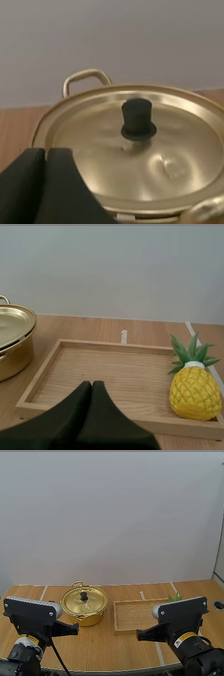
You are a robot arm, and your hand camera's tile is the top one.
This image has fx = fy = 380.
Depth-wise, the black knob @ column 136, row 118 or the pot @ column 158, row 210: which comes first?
It's the pot.

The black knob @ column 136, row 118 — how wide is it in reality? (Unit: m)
Probably around 0.020 meters.

